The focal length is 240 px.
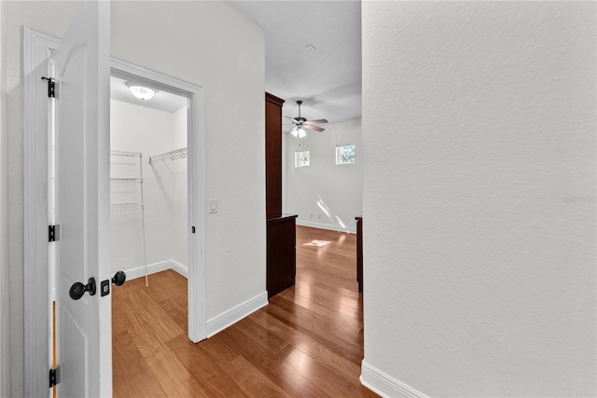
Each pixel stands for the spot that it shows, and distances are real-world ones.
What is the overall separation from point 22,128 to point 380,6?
6.26ft

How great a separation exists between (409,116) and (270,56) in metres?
2.33

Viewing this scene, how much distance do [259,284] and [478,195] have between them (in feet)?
6.55

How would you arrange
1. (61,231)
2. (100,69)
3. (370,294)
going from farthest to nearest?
(370,294)
(61,231)
(100,69)

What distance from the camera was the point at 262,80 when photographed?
2361 mm

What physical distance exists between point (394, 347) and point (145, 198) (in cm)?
342

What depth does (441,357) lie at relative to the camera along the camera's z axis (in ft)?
3.84

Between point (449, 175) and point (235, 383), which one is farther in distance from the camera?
point (235, 383)

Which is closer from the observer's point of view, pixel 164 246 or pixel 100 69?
pixel 100 69

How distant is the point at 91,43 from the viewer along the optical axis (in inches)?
32.1

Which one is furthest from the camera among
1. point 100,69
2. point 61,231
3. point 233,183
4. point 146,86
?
point 233,183

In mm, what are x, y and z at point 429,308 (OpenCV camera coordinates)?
(657, 552, 1193)

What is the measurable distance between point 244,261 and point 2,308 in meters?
1.43

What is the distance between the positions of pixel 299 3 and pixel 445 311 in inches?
97.6

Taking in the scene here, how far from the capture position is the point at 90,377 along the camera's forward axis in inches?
33.9

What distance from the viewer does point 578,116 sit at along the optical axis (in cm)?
83

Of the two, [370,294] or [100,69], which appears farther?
[370,294]

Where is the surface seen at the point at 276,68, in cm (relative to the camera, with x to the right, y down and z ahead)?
(-30, -178, 324)

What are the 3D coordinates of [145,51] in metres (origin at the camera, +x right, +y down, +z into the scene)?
(-1.00, -0.96, 1.56)

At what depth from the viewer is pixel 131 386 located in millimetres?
1448

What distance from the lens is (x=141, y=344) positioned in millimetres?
1833

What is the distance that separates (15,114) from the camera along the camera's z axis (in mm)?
1098

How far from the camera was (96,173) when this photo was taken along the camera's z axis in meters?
0.79
